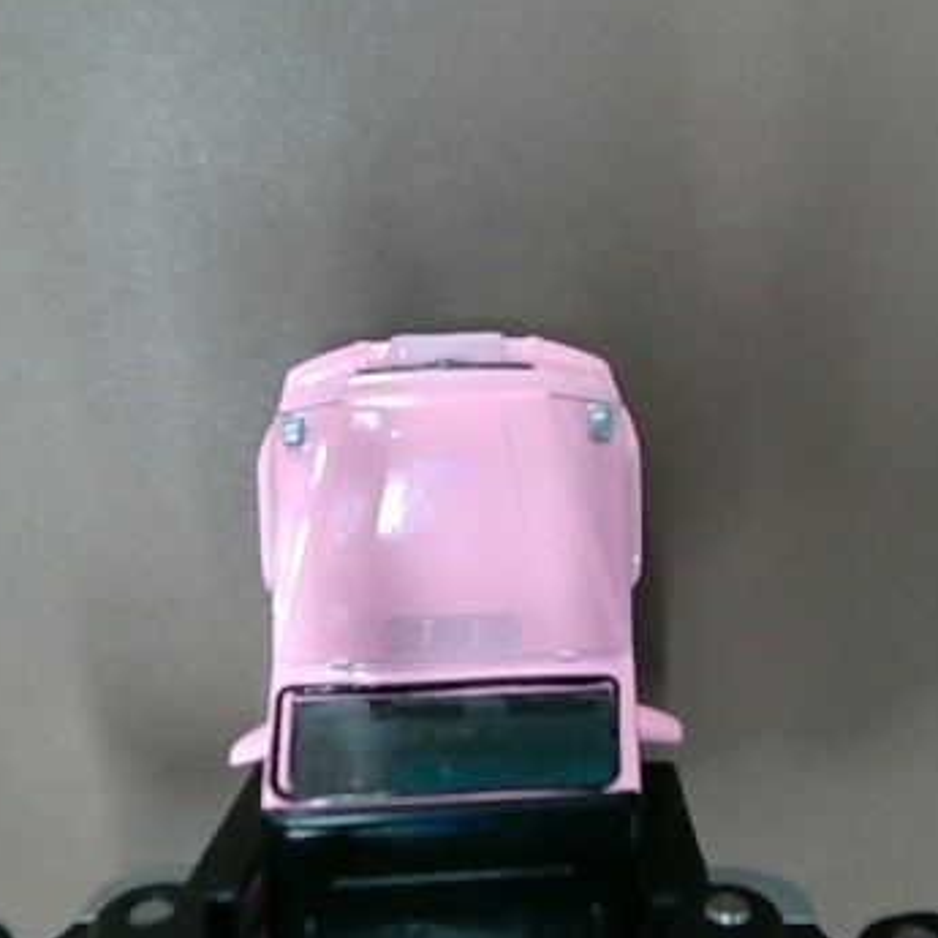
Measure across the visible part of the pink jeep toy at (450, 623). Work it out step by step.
Physical size ~ 5.4 cm
Endpoints: (436, 334), (459, 796)
Size in the image = sqrt((459 - 436)**2 + (796 - 334)**2) = 463 px
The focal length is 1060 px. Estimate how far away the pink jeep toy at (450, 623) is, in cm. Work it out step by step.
Distance from the camera = focal length * physical size / size in the image = 1060 * 5.4 / 463 = 12.4 cm
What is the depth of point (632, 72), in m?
0.159
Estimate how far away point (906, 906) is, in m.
0.178
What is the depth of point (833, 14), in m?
0.161
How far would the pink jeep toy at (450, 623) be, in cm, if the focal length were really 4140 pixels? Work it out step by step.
Distance from the camera = focal length * physical size / size in the image = 4140 * 5.4 / 463 = 48.3 cm
